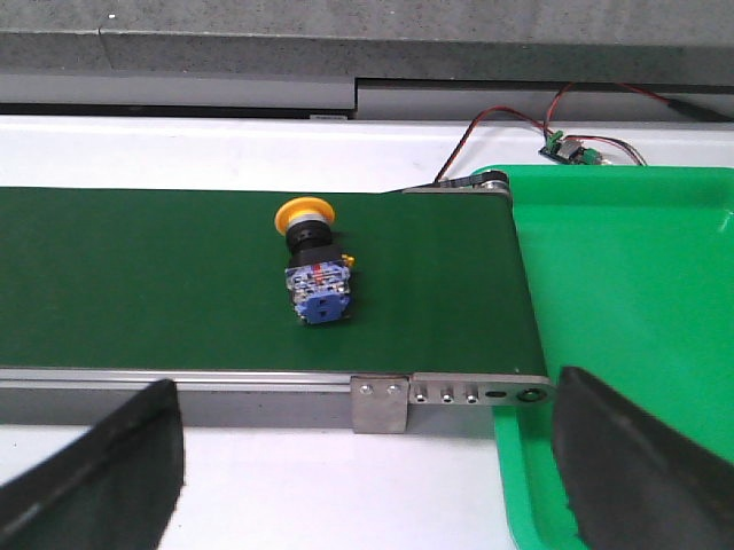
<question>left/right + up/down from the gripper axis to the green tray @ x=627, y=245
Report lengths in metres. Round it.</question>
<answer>right by 0.21 / down by 0.08</answer>
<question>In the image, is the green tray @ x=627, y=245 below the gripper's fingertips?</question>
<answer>no</answer>
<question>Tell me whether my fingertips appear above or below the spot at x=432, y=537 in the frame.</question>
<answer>above</answer>
